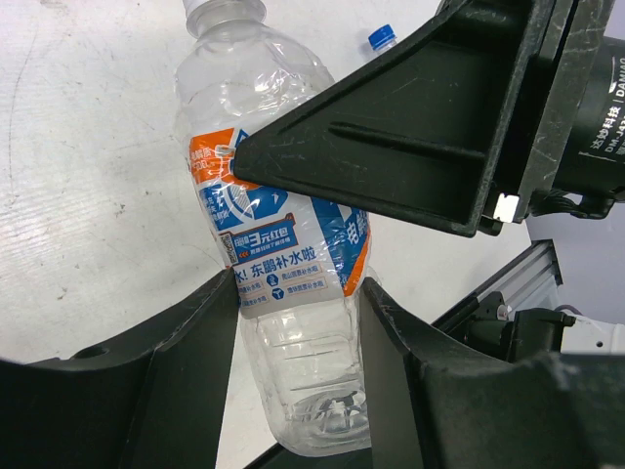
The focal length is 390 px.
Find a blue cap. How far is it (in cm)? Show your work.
Location: (383, 36)
Endpoints: (370, 44), (392, 30)
Span in the image = √((392 - 370)² + (44 - 30)²) = 26 px
Actual span ≈ 3.1 cm
Distance from the camera = focal length × actual span / span in the image = 390 × 3.1 / 26 = 46.5 cm
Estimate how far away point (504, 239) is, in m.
0.652
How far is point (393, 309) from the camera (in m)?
0.104
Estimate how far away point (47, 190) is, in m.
0.294
